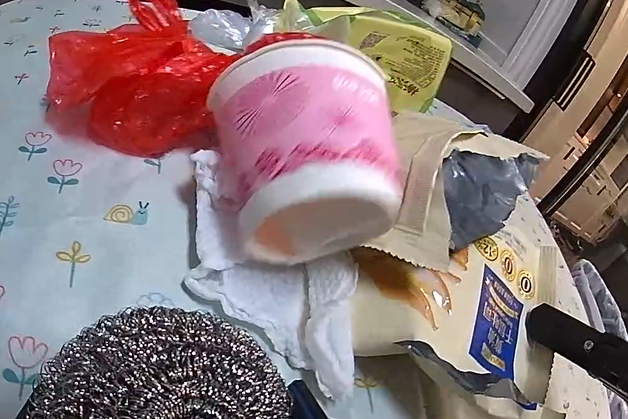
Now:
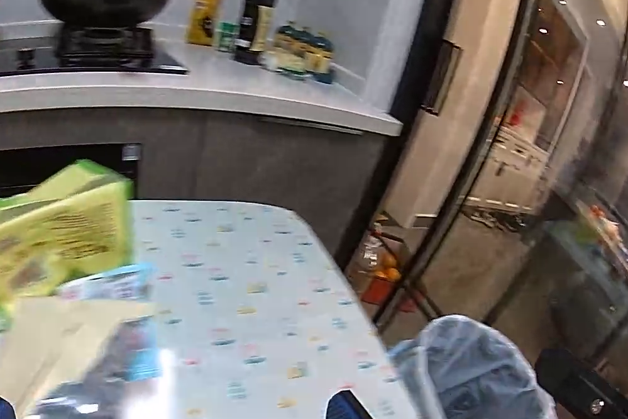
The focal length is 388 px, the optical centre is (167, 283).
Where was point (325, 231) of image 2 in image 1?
hidden
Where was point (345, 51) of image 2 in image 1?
[493, 24]
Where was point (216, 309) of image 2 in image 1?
hidden
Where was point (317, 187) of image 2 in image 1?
hidden
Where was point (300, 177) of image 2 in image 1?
hidden
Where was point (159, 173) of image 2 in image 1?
hidden
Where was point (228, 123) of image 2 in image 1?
hidden
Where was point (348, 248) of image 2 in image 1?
hidden
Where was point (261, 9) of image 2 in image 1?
out of view
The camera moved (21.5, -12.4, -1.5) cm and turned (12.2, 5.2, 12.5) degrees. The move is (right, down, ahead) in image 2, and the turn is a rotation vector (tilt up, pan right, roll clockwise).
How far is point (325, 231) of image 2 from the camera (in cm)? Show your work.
Same point in image 1: hidden, so can't triangulate
Depth by eye ≈ 103.0 cm
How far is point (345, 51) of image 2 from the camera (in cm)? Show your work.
Same point in image 1: (493, 24)
Lens distortion: too large to triangulate
Depth by eye ≈ 88.4 cm
